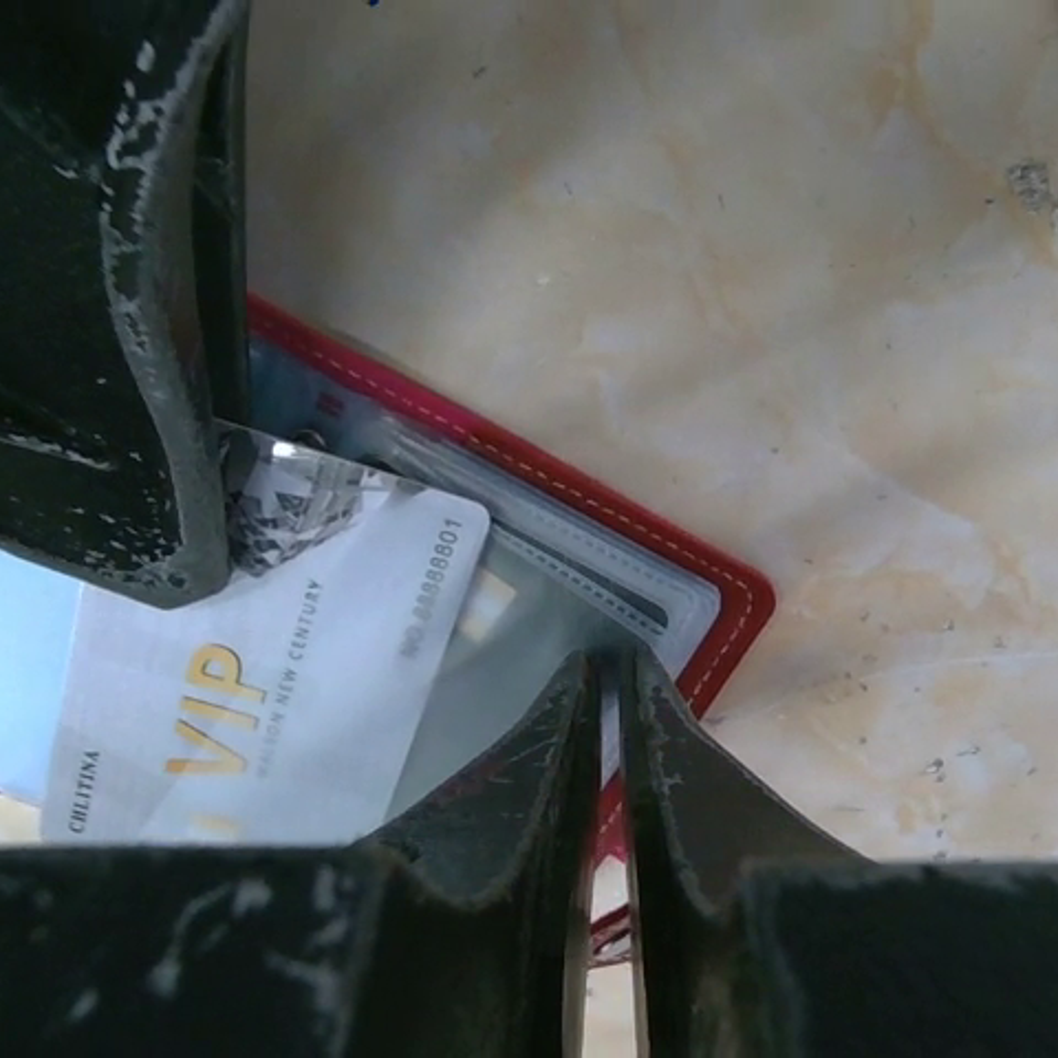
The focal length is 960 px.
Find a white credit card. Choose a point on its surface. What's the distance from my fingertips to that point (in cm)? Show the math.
Where the fingertips would meet: at (610, 667), depth ≈ 14.9 cm
White credit card: at (241, 695), depth ≈ 15.2 cm
Ahead = object depth - fingertip depth = 15.2 - 14.9 = 0.3 cm
Right of the fingertips ≈ -5.9 cm
Down from the fingertips ≈ 0.5 cm
Distance = √(ahead² + right² + down²) = √(0.3² + (-5.9)² + 0.5²) = 5.9 cm
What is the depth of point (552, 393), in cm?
15.0
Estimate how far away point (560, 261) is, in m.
0.14
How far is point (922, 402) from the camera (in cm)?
15.1
